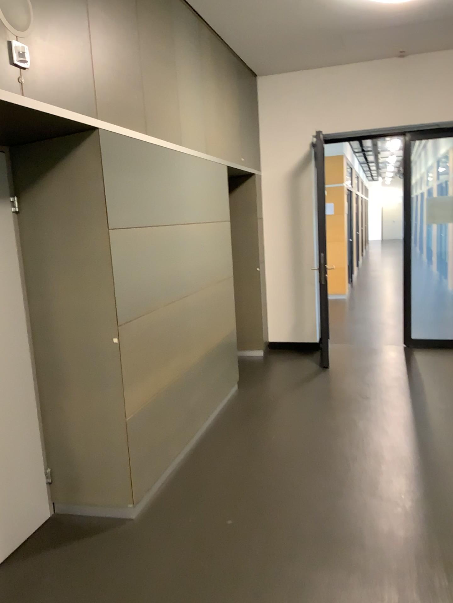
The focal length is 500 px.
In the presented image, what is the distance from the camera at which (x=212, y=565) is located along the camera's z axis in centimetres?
236

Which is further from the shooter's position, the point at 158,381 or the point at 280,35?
the point at 280,35

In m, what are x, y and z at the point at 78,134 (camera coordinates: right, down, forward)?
(-0.73, -0.79, 2.48)

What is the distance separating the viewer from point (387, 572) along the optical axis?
88.3 inches

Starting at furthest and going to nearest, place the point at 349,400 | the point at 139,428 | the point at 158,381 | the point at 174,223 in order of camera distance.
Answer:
the point at 349,400, the point at 174,223, the point at 158,381, the point at 139,428

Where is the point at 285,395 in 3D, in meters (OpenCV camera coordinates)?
(0.53, 0.90, 4.47)

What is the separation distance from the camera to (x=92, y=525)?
2729 mm

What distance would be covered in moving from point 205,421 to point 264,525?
4.49 feet

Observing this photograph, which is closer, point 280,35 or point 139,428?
point 139,428

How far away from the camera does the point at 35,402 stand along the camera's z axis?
2768 millimetres

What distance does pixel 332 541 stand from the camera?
247cm

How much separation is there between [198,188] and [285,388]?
2005mm

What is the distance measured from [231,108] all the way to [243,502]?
11.7 ft

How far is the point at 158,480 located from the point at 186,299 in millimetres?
1233

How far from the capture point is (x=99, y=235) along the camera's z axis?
2564 mm

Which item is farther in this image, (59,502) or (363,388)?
(363,388)

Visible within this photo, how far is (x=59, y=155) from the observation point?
8.32 ft

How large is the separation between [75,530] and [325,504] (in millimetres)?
1363

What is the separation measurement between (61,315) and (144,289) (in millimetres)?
486

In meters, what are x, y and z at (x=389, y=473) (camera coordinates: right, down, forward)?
(1.00, 1.09, 3.08)

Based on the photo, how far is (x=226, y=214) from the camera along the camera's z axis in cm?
461

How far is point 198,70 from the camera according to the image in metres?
3.90

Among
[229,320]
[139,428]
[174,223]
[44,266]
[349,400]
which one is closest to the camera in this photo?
[44,266]
